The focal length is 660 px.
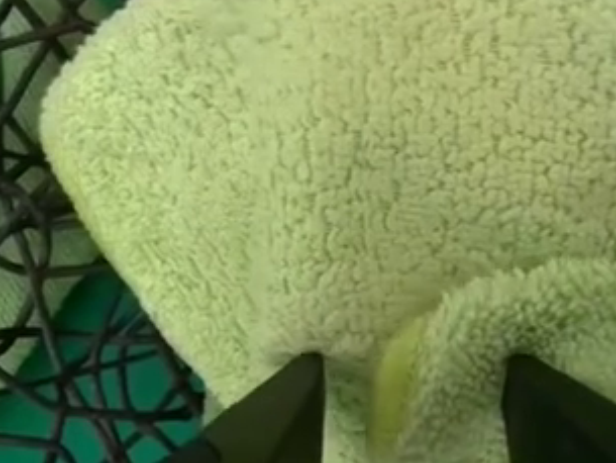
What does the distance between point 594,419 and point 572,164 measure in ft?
0.14

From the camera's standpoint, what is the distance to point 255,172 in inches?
4.56

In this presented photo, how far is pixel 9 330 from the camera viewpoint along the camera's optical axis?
7.24 inches

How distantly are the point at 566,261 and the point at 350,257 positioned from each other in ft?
0.12

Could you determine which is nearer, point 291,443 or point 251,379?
point 291,443

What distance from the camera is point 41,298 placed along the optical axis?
0.630 ft

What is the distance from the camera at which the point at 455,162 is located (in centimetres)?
10.5

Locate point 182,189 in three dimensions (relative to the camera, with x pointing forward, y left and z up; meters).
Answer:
(0.125, 0.023, 0.008)

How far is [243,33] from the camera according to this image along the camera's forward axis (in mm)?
115

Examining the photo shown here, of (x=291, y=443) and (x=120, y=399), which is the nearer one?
(x=291, y=443)

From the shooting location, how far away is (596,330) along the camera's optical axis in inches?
3.90

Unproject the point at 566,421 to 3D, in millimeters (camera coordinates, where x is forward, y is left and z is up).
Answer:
(78, -32, -23)

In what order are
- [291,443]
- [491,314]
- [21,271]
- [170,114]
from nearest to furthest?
[291,443] < [491,314] < [170,114] < [21,271]

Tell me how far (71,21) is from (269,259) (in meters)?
0.12

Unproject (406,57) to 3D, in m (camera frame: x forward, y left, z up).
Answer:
(0.105, -0.016, 0.027)

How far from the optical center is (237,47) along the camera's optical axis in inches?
4.56

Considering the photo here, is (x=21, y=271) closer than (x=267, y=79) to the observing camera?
No

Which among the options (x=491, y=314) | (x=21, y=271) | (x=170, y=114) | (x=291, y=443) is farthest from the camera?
(x=21, y=271)

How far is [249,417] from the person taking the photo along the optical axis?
80mm

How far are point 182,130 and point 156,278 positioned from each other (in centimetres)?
3.0

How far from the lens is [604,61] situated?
9.7 centimetres

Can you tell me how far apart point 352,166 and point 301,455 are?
0.05m

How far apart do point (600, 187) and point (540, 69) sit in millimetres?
20
